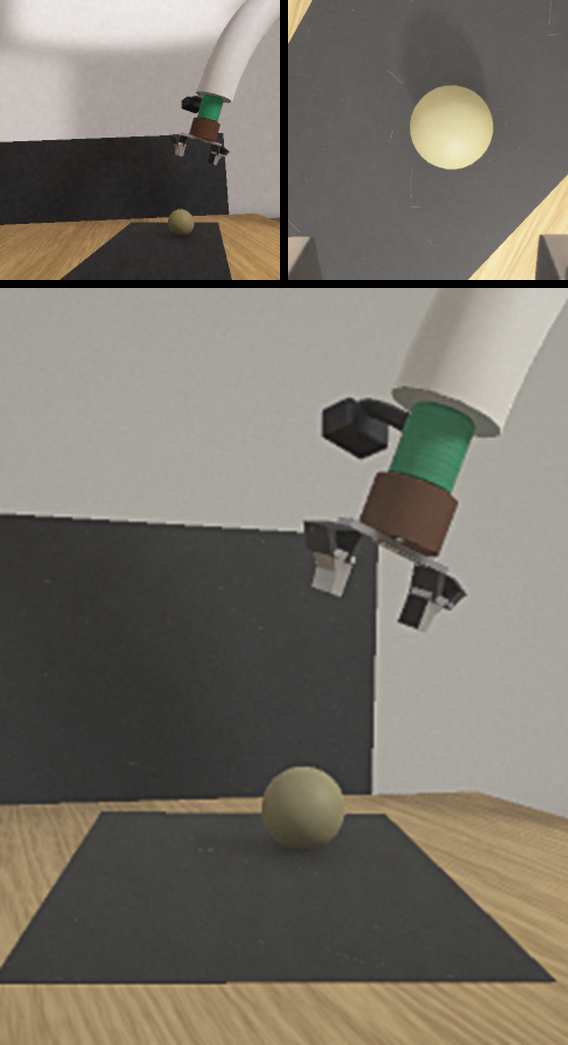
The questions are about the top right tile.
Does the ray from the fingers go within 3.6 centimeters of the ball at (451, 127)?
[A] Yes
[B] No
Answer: [A]
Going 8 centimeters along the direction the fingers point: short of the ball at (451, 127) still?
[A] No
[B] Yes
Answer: [B]
